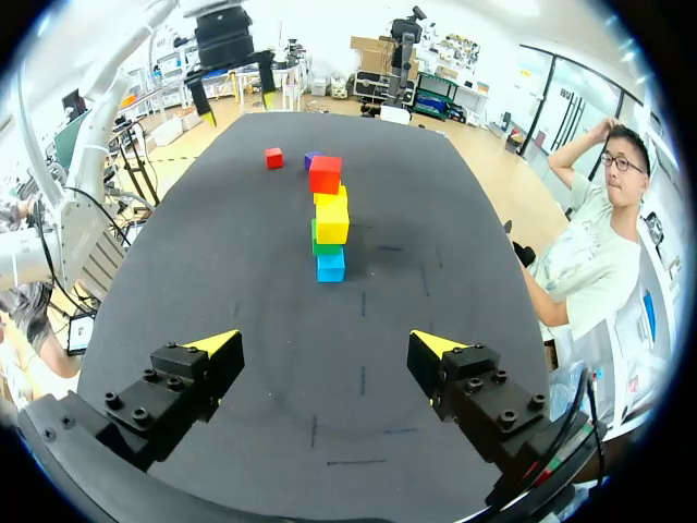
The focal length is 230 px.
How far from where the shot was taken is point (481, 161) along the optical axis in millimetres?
2140

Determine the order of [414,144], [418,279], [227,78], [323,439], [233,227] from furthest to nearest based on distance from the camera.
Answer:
1. [227,78]
2. [414,144]
3. [233,227]
4. [418,279]
5. [323,439]

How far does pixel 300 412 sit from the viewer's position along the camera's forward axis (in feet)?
0.59

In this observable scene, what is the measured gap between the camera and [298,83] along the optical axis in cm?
213.9

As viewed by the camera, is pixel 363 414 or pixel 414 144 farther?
pixel 414 144

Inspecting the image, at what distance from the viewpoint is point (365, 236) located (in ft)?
1.06

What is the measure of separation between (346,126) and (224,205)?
0.41 m

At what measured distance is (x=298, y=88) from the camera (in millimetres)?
2177

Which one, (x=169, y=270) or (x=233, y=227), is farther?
(x=233, y=227)

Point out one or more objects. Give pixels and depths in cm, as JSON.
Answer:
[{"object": "loose red cube", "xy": [273, 158], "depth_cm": 40.2}]

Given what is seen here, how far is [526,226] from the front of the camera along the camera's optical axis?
1.53m

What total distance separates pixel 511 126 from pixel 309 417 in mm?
4561

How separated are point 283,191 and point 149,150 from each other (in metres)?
2.88

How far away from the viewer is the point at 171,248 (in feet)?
0.94

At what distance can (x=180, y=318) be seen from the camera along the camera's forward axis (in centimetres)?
22.5

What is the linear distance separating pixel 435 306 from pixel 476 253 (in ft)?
0.44

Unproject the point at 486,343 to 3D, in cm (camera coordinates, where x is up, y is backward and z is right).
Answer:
(-11.4, -22.8, 19.2)

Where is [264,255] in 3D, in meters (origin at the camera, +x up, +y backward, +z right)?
(-0.002, -0.291, -0.091)
